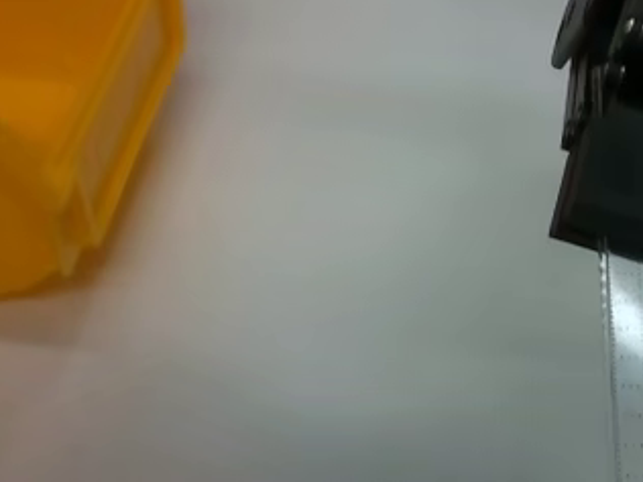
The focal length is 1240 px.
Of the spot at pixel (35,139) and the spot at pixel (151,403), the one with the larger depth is the spot at pixel (35,139).
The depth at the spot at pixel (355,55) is 0.483 m.
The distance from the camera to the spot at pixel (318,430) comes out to 0.349 m.
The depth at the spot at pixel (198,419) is 0.353 m.
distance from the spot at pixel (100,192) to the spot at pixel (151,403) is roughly 0.064 m
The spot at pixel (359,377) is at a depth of 0.364 m.
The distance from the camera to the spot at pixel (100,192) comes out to 0.371 m.
